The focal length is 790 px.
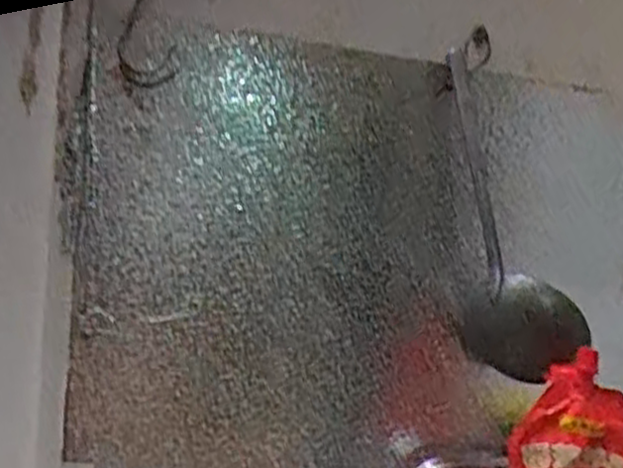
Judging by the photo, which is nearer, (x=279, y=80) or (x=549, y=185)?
(x=279, y=80)

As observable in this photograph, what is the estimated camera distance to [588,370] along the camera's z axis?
60.5cm

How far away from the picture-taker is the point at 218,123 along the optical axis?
28.64 inches

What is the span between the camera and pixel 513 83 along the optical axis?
2.449 feet

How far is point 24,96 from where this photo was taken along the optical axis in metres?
0.609

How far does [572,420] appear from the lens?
60.7 cm

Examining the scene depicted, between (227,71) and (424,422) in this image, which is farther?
(424,422)

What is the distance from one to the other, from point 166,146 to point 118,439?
0.266 metres

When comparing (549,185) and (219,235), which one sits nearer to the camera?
(219,235)

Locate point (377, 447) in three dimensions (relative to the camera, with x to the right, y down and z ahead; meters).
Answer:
(0.064, 0.205, 0.756)

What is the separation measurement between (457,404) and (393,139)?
262 millimetres

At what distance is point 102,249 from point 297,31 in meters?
0.256

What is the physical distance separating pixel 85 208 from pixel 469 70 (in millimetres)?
370

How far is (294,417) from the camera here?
0.742 metres

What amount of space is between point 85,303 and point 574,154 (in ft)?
1.600

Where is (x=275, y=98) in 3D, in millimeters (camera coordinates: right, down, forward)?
(-31, -118, 688)

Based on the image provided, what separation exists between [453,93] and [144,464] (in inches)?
17.21

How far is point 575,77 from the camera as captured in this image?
30.33 inches

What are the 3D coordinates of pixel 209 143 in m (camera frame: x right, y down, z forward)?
(-0.088, -0.079, 0.684)

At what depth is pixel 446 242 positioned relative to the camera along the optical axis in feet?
2.495

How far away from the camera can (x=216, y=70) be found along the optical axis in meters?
0.662
